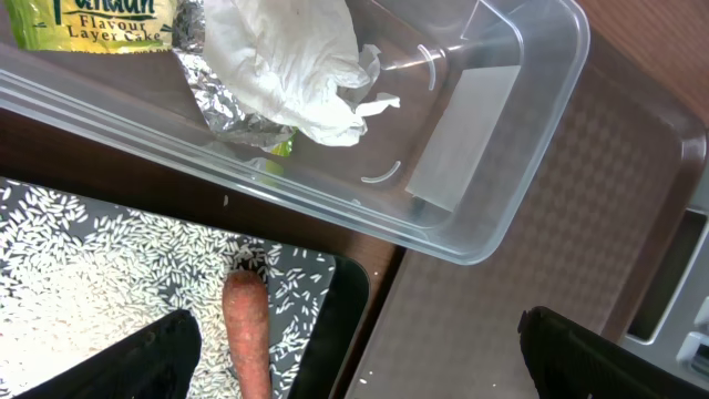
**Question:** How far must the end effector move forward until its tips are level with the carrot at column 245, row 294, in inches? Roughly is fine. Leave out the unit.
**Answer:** 4

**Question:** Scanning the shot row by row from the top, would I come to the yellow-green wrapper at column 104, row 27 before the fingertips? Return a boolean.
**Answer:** true

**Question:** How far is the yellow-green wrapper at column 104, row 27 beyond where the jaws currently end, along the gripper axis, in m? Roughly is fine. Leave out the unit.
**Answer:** 0.12

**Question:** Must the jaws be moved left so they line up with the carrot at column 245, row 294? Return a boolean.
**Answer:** true

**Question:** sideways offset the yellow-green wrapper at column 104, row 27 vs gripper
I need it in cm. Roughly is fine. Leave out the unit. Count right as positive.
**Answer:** -12

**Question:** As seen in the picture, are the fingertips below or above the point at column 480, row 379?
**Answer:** above

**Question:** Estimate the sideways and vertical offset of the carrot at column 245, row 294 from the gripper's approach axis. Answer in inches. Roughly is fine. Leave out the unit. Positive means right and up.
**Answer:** -3, -3

